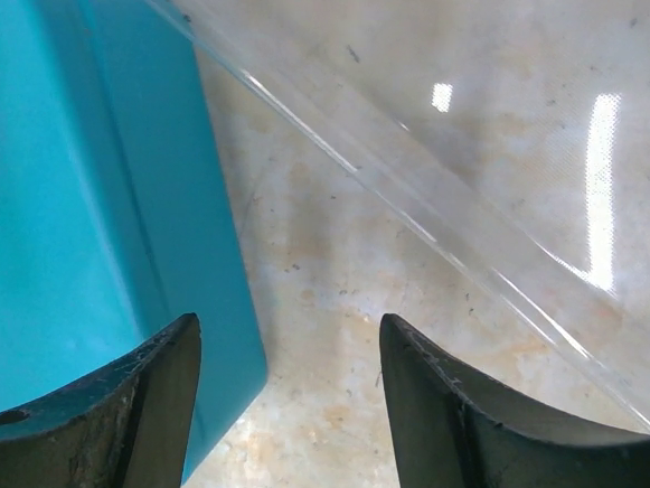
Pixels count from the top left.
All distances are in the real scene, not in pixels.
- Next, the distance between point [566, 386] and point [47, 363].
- 188 millimetres
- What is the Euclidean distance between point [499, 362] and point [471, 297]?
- 28 millimetres
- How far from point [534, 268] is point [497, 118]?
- 53 millimetres
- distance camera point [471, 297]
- 182 millimetres
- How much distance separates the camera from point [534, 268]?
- 172 millimetres
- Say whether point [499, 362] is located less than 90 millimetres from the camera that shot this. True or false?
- false
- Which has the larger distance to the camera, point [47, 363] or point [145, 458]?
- point [47, 363]
